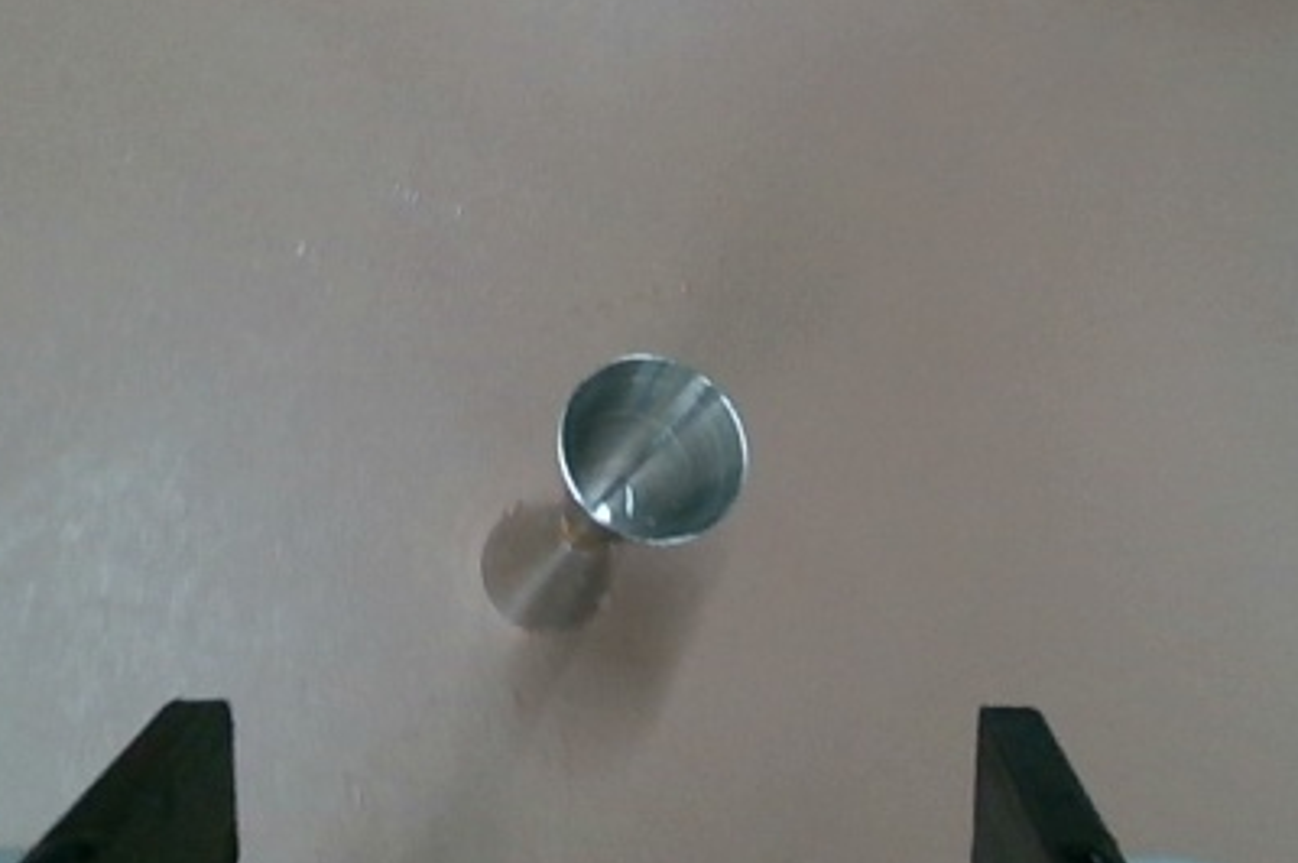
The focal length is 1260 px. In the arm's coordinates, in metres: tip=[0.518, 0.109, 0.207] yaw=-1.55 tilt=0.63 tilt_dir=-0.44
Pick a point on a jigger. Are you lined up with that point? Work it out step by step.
Jigger: at (653, 452)
Where the gripper would land if lowered straight down: (417, 816)
Offset right in the picture ≈ 0.042 m
Offset up in the picture ≈ 0.080 m
Picture right, in the arm's axes = (cos(yaw), sin(yaw)) = (cos(-1.55), sin(-1.55)) = (0.021, -1.000)
Picture up, in the arm's axes = (-sin(yaw), cos(yaw)) = (1.000, 0.021)
Move = offset right × picture right + offset up × picture up = 0.042 × (0.021, -1.000) + 0.080 × (1.000, 0.021) = (0.081, -0.040) m
New position = tip + move = (0.518, 0.109) + (0.081, -0.040) = (0.599, 0.069) m
Distance to move = √(0.081² + (-0.040)²) = 0.090 m
Lined up (within 0.02 m)? 0.090 ≥ 0.02, so no
